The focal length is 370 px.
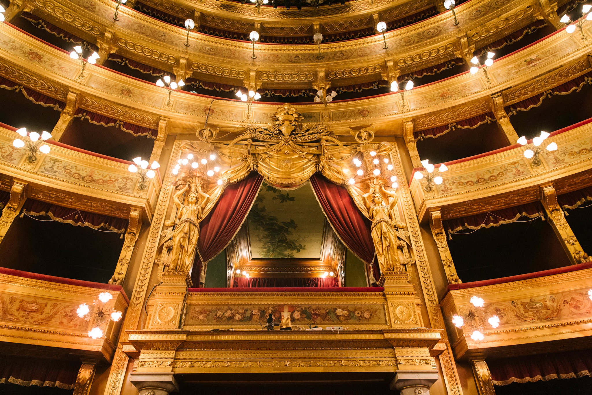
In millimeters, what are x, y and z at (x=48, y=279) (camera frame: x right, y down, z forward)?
(-3386, 1124, 5004)

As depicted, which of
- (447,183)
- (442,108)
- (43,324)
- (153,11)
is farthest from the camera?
(153,11)

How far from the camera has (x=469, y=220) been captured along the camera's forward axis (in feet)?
21.6

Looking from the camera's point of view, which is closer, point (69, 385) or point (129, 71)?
point (69, 385)

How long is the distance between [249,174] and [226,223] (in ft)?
4.10

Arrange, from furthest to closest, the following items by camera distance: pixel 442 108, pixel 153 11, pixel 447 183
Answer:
pixel 153 11
pixel 442 108
pixel 447 183

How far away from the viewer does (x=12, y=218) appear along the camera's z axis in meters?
5.68

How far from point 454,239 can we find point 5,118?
31.1ft

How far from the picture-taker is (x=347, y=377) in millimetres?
4938

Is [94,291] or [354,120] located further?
[354,120]

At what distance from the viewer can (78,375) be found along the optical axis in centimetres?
489

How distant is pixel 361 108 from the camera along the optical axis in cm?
839

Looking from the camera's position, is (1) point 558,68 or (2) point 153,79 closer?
(1) point 558,68

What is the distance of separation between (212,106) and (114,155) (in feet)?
8.02

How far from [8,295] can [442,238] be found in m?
6.55

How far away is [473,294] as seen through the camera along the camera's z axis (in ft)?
17.3

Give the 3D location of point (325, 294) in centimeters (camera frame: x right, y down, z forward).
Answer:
(44, 146, 554)

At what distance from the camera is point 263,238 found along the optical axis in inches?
391

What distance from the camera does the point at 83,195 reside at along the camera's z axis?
6.07 m

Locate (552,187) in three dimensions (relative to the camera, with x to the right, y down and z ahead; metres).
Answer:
(4.16, -0.16, 5.94)

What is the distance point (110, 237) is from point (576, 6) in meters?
11.1

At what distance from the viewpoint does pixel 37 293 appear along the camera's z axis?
16.1 feet

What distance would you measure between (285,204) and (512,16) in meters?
6.87
